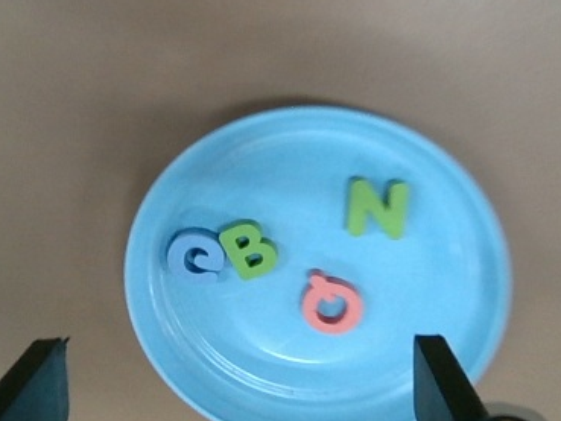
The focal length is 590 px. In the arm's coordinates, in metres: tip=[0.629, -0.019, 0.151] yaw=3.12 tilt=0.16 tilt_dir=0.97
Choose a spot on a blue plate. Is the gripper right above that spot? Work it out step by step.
Blue plate: pixel (443, 283)
Spot straight below the gripper: (280, 177)
Error right in the picture ≈ 0.087 m
Error up in the picture ≈ -0.058 m
Picture right, in the arm's axes = (cos(yaw), sin(yaw)) = (cos(3.12), sin(3.12)) = (-1.000, 0.022)
Picture up, in the arm's axes = (-sin(yaw), cos(yaw)) = (-0.022, -1.000)
Move = error right × picture right + error up × picture up = 0.087 × (-1.000, 0.022) + (-0.058) × (-0.022, -1.000) = (-0.086, 0.060) m
Target = tip + move = (0.629, -0.019) + (-0.086, 0.060) = (0.543, 0.041) m
Length of the move = √((-0.086)² + 0.060²) = 0.105 m
Lined up (within 0.02 m)? 0.105 ≥ 0.02, so no
